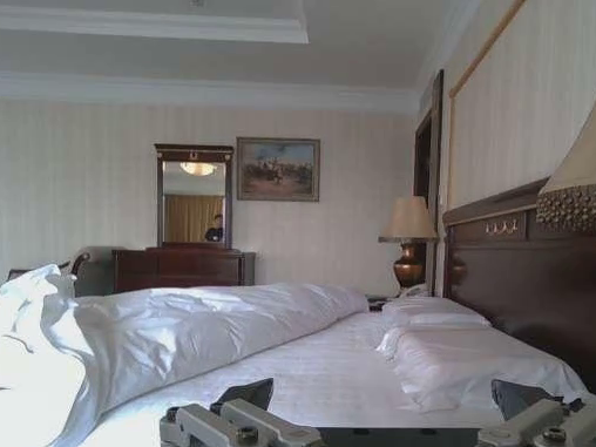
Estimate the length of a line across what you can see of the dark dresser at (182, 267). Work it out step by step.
Physical span: about 117.6 cm
Edges: (115, 271), (253, 263)
Apparent span = sqrt((253 - 115)^2 + (271 - 263)^2) = 138 px
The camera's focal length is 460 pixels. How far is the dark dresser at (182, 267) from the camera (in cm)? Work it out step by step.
Distance = focal length * physical span / apparent span = 460 * 117.6 / 138 = 392.0 cm
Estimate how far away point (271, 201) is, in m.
4.432
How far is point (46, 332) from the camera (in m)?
0.986
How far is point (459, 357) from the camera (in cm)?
117.3
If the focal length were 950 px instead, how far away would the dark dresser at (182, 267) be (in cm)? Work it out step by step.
Distance = focal length * physical span / apparent span = 950 * 117.6 / 138 = 809.6 cm
